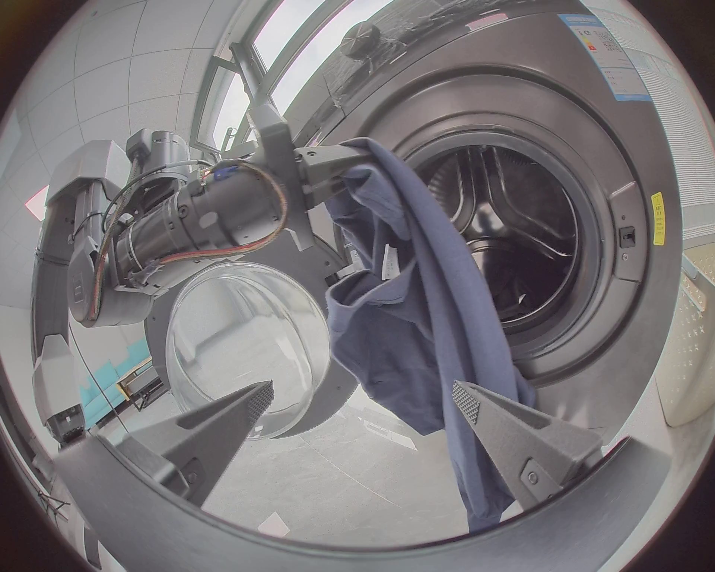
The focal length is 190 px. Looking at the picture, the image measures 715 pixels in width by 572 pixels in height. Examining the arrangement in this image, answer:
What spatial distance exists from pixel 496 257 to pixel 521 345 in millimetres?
281

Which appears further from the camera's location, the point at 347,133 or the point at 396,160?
the point at 347,133

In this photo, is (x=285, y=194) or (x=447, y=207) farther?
(x=447, y=207)

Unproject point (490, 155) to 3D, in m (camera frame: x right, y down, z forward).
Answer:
(0.302, -0.295, 0.335)

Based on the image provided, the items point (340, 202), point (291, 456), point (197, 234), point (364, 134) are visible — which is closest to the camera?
point (197, 234)

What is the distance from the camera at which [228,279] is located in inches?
11.09

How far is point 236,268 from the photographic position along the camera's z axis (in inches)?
10.93

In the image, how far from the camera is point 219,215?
0.313 feet

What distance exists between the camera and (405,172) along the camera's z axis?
0.126 metres

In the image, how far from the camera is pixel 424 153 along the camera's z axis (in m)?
0.193

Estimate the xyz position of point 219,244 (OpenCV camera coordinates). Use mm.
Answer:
(-86, -26, 103)

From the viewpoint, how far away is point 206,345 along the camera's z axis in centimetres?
28.4

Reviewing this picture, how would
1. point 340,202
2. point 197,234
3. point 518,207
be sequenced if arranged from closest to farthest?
point 197,234, point 340,202, point 518,207

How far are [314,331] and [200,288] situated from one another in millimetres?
210

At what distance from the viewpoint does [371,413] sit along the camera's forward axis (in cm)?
58.9

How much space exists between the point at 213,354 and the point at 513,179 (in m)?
0.709

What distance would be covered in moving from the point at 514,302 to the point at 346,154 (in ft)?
1.210

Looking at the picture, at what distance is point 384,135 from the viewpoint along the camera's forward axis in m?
0.212

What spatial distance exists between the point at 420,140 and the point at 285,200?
19.1 centimetres

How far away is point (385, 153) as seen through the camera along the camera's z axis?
4.94 inches

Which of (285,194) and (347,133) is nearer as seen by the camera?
(285,194)

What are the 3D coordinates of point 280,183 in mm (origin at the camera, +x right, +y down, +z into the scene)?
(-44, -58, 98)

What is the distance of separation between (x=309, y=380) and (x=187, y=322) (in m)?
0.244
